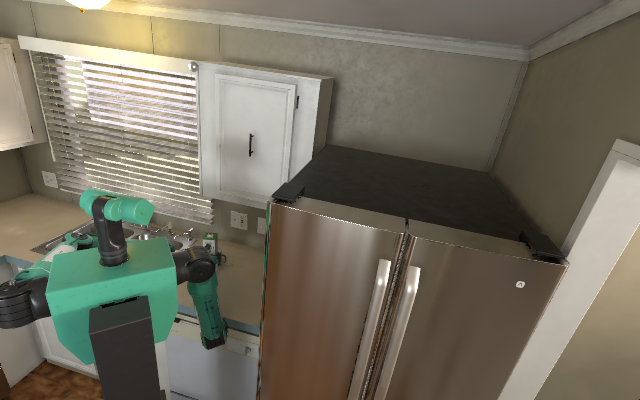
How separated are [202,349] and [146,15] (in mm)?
1862

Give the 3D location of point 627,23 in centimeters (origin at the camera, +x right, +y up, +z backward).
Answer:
(81.2, 46.6, -84.0)

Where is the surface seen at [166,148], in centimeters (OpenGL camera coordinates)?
(-97.8, 32.8, -202.7)

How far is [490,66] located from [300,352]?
1.482m

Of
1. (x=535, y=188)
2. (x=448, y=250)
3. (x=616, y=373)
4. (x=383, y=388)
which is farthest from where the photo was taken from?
(x=616, y=373)

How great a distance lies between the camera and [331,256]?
92.7 cm

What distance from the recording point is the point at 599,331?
1.835 metres

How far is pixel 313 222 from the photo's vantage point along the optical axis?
2.962 feet

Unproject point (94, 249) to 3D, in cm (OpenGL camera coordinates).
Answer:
(-73.1, -16.0, -103.1)

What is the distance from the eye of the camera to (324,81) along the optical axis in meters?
1.462

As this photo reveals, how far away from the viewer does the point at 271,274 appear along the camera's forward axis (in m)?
1.021

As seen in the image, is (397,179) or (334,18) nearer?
(397,179)

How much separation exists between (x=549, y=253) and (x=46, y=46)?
2.670m

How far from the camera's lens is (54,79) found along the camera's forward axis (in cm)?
201.6

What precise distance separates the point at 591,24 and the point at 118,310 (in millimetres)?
1644

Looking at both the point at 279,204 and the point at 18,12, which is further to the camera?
the point at 18,12

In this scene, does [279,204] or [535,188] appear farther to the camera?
[535,188]

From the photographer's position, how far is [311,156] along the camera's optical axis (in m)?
1.525

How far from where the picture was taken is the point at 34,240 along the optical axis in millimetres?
1965

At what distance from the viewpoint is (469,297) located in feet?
2.867

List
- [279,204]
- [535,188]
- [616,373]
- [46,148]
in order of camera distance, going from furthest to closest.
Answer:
[46,148] > [616,373] > [535,188] > [279,204]

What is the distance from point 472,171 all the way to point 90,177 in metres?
2.466

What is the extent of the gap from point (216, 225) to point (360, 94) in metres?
1.290
